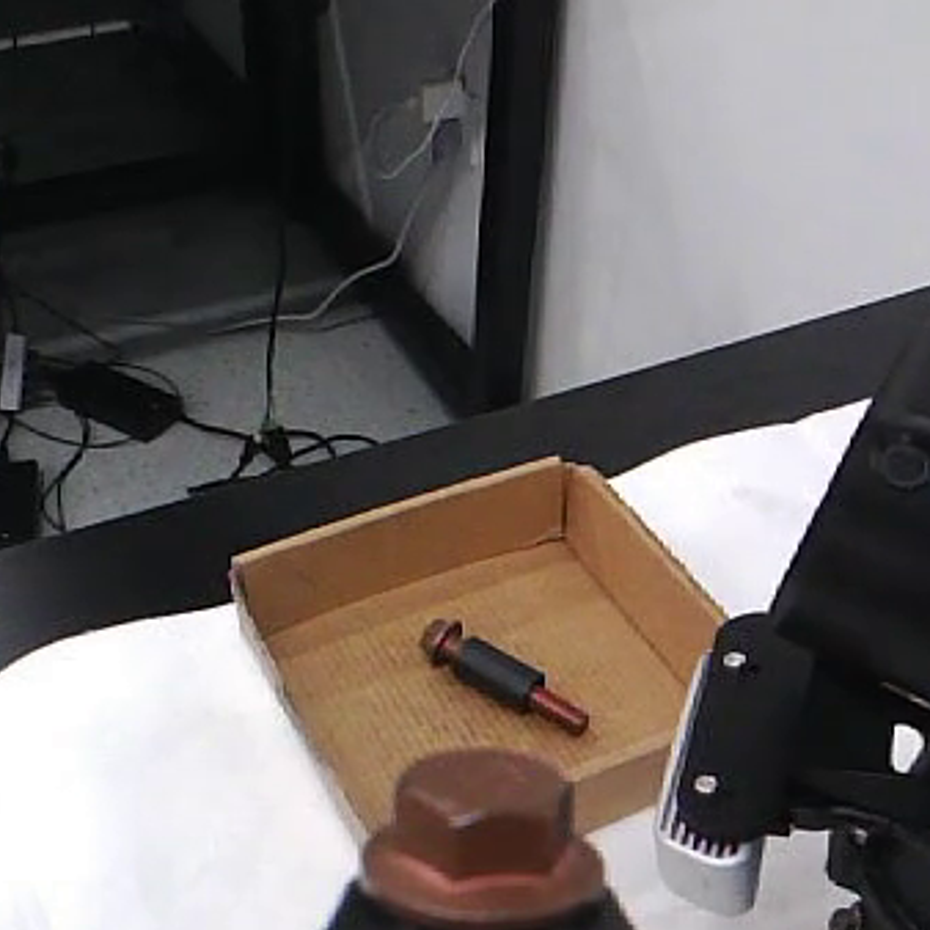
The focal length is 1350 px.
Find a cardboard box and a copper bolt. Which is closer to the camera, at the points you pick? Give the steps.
Cardboard box: at (532, 551), depth ≈ 59.5 cm
Copper bolt: at (482, 859), depth ≈ 10.5 cm
Comparison: 10.5 < 59.5
Closer: copper bolt
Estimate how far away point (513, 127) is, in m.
1.474
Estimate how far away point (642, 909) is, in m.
0.467
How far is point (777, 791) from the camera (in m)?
0.313
